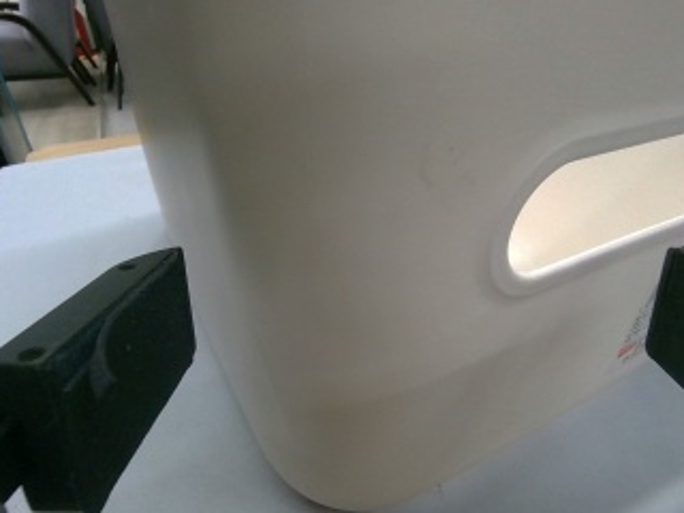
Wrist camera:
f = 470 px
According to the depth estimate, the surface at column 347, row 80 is 7.0 centimetres from the camera.
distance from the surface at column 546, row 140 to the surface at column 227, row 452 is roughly 15.8 centimetres
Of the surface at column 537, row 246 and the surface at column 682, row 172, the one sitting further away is the surface at column 537, row 246.
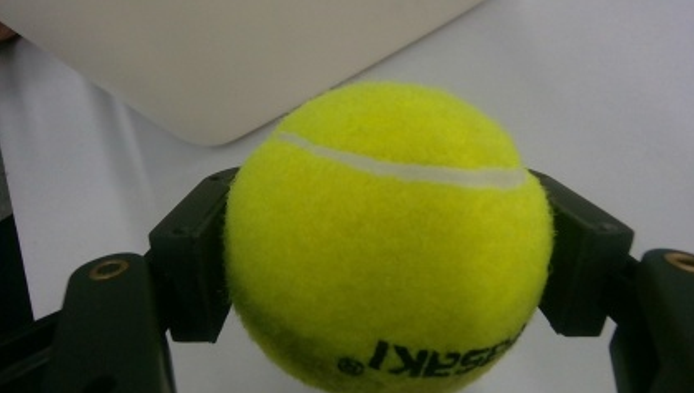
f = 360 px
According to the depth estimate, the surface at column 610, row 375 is 17.3 centimetres from the camera.
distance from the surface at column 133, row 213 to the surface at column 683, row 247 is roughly 31.6 centimetres
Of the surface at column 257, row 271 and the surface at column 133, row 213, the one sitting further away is the surface at column 133, row 213.
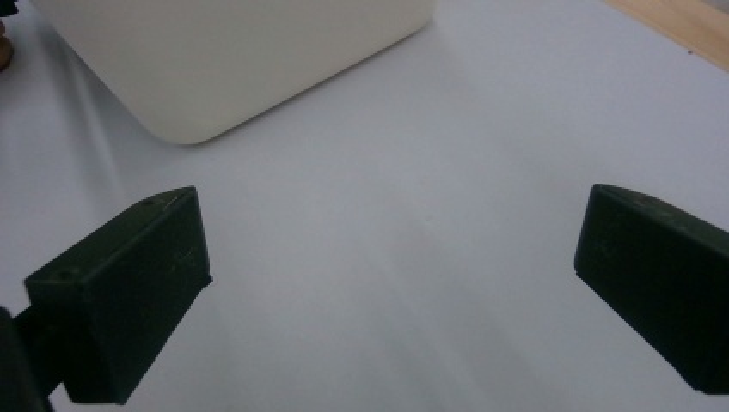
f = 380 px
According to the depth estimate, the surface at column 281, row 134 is 26.4 centimetres from the camera.
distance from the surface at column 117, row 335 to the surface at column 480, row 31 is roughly 32.6 centimetres
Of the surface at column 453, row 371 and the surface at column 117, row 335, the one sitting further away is the surface at column 453, row 371.
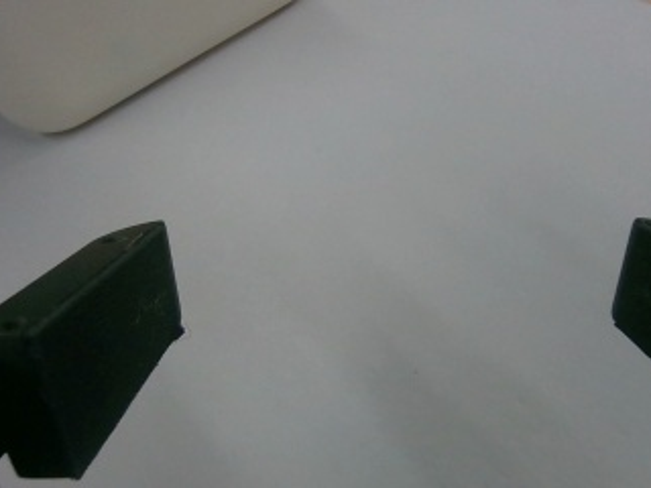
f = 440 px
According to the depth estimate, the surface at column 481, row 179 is 22.7 centimetres from the camera.
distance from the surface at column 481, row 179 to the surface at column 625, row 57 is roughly 14.3 centimetres
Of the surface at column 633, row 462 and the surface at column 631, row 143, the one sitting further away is the surface at column 631, row 143.
